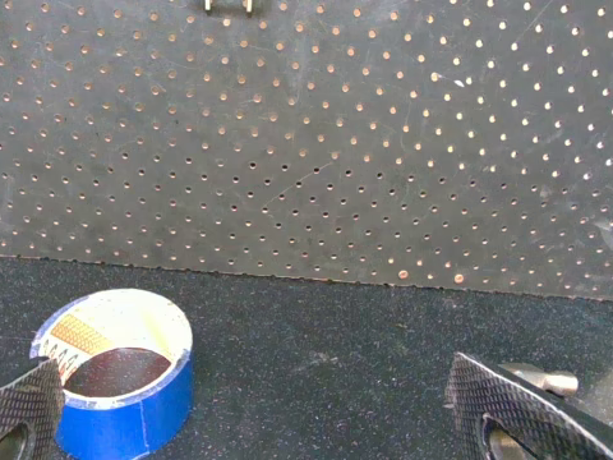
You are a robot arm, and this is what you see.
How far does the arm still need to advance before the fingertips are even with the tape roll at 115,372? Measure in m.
0.126
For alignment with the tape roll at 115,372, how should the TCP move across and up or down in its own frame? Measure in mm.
left: 96 / down: 139
